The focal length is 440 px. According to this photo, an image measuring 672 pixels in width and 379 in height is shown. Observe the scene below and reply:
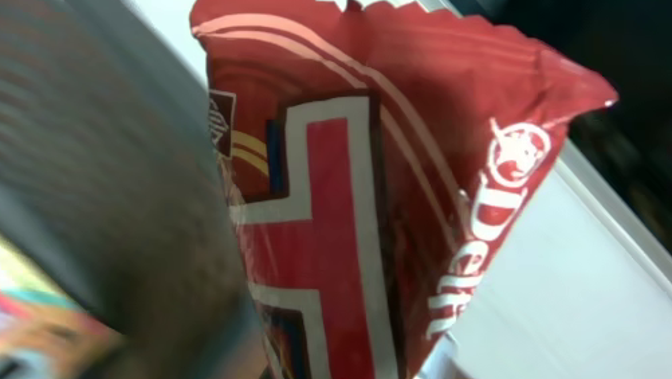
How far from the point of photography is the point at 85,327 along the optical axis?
0.363 m

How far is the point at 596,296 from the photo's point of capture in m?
0.617

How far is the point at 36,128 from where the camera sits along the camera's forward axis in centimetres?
35.2

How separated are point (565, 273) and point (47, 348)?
613 millimetres

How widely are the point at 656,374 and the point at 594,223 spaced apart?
305mm

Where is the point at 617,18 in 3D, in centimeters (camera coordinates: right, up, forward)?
(32.5, 19.8, 50.6)

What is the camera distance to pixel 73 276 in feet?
1.225

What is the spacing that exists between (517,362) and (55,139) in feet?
2.435

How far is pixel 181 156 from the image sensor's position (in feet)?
1.038

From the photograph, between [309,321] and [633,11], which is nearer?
[309,321]

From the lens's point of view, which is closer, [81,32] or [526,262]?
[81,32]

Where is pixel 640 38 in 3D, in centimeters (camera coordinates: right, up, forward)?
(35.5, 17.6, 51.1)

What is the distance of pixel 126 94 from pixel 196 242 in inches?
4.78

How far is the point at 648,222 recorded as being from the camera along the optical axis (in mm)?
627

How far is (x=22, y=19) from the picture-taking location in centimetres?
29.8

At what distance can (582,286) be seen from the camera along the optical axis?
0.614m

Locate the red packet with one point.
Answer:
(350, 218)

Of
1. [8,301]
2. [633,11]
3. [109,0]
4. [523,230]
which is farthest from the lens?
[523,230]
